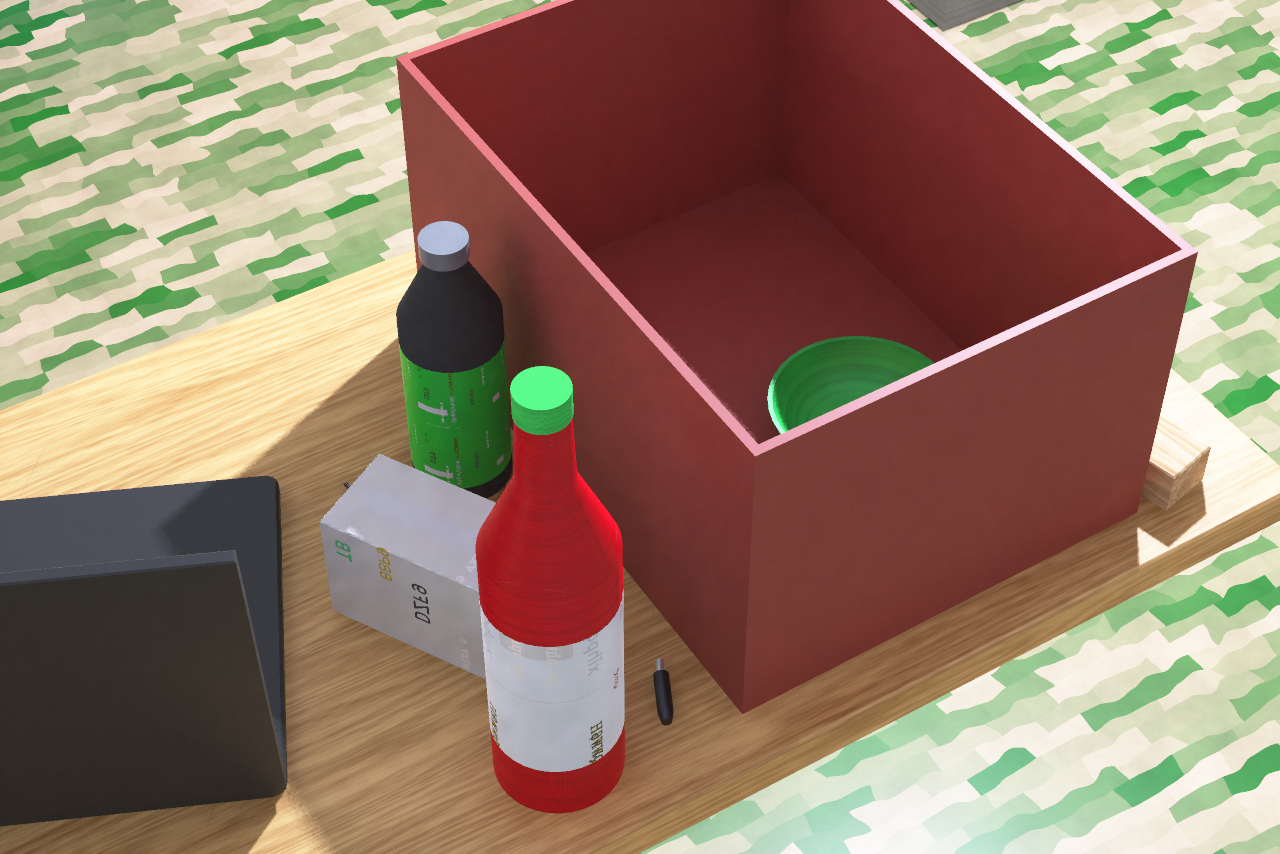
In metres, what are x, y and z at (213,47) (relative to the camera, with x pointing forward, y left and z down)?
(3.014, 0.569, -0.506)

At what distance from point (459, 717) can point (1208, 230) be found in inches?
66.46

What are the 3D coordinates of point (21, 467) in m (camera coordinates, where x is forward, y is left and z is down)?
(1.461, 0.400, 0.026)

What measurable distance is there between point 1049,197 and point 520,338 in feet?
1.098

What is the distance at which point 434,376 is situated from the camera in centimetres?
135.7

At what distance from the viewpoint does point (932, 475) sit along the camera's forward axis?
1.270 meters

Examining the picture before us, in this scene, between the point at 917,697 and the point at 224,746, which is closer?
the point at 224,746

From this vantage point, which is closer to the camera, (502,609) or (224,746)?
(502,609)

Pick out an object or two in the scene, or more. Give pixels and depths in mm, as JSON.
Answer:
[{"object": "bottle", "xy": [552, 614], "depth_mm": 1148}, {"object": "box", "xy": [409, 560], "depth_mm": 1297}]

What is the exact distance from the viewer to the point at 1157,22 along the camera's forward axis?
9.999ft

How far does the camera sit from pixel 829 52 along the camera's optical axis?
1530 mm

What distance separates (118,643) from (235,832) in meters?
0.173

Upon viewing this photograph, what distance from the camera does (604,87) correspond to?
1506 mm

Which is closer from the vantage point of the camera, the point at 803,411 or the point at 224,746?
the point at 224,746

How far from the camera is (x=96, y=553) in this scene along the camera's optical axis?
54.88 inches

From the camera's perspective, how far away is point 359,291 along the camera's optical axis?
157.7 cm

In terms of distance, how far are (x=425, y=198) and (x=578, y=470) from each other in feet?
0.680

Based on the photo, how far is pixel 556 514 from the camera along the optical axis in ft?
3.683
